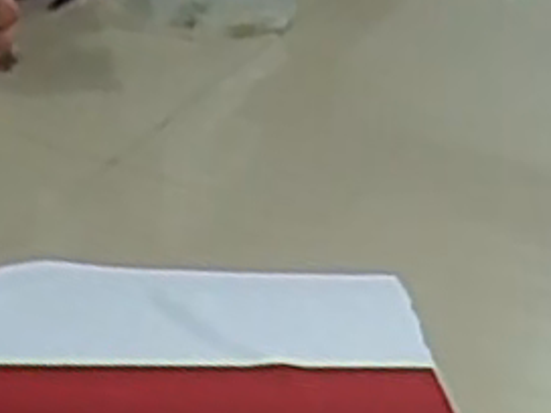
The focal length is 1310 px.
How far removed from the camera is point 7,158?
1.039 metres

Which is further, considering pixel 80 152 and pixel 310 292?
pixel 80 152

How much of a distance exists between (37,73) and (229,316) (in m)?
0.379

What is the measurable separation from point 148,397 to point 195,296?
0.105 meters

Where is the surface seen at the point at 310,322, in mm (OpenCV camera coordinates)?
(22, 74, 836)

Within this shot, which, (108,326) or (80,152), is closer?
(108,326)

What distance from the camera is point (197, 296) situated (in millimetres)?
839

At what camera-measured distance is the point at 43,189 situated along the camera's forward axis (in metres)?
1.063

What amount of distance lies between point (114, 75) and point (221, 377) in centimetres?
43.5

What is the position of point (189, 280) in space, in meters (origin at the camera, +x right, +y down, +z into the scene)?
(-0.056, 0.048, 0.849)

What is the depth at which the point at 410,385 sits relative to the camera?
0.788 metres

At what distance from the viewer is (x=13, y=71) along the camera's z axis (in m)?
1.109

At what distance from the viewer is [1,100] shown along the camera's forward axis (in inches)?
42.53

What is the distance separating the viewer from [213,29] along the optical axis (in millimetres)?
1209

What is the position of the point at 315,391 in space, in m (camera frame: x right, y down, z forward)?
(0.023, 0.109, 0.777)

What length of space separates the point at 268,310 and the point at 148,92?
385 mm

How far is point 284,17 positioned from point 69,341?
0.549 metres

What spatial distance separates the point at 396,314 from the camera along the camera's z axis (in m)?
0.852

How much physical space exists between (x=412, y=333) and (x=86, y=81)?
416 mm

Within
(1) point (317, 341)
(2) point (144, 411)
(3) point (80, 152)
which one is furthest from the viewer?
(3) point (80, 152)

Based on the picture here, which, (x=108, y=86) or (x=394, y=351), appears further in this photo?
(x=108, y=86)

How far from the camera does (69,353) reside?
2.582 feet

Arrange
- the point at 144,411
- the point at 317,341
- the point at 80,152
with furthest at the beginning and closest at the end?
the point at 80,152 → the point at 317,341 → the point at 144,411
